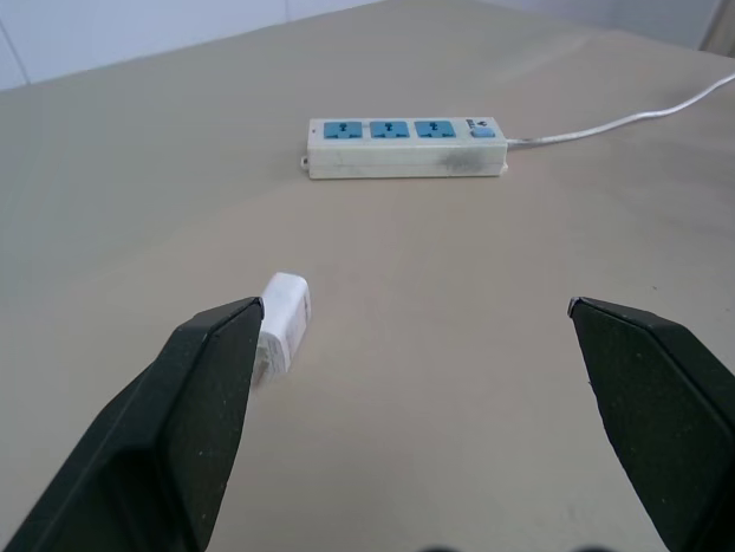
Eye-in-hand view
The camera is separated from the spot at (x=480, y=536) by 20 centimeters.
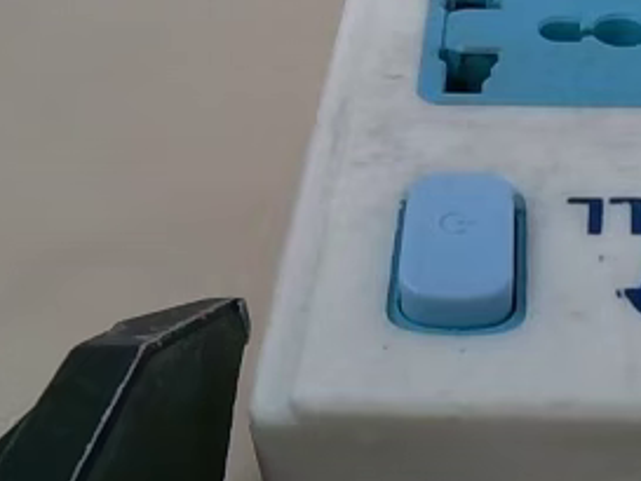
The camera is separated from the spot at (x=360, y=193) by 10 centimeters.
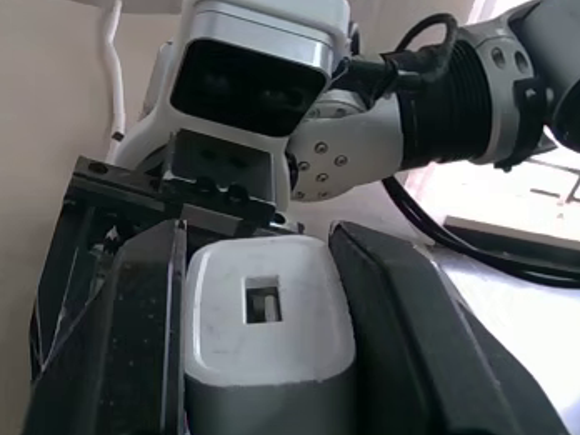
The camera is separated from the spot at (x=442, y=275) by 8 centimeters.
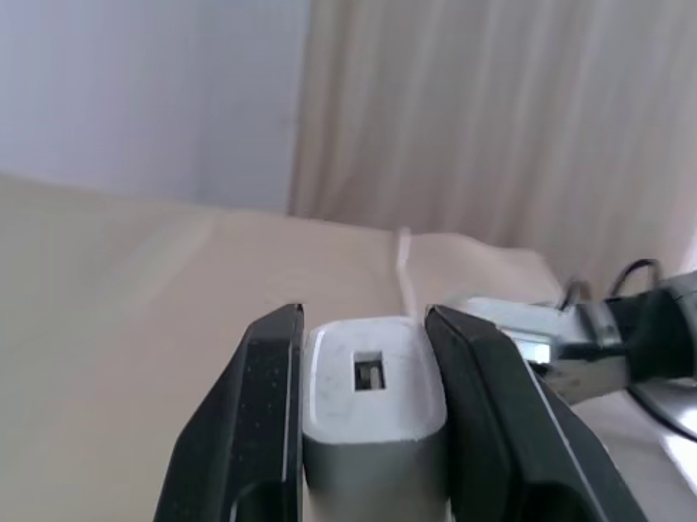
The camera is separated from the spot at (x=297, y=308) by 10 centimeters.
